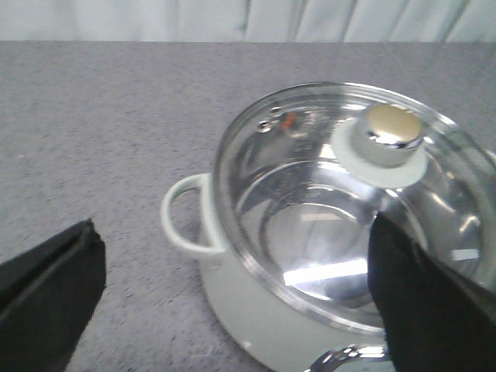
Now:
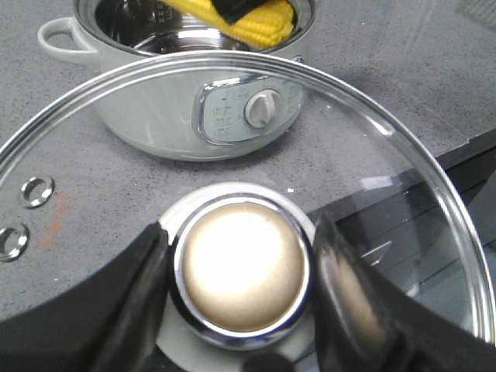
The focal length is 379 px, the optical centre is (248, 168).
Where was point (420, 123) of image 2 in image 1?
out of view
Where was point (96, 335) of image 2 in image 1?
on the gripper
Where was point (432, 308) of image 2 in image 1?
out of view
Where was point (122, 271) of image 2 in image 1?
on the gripper
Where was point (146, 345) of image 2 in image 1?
on the gripper
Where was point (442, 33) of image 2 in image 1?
out of view
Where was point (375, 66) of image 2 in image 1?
out of view
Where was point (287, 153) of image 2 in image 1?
out of view
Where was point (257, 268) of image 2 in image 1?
out of view
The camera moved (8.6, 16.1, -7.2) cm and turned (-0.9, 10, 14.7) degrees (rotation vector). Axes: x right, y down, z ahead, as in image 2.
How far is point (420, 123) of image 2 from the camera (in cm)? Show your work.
Same point in image 1: out of view, so can't triangulate
Estimated depth ≈ 48.1 cm
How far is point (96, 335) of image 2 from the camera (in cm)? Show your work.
Same point in image 1: it moves with the camera, so can't triangulate
Estimated depth ≈ 6.6 cm
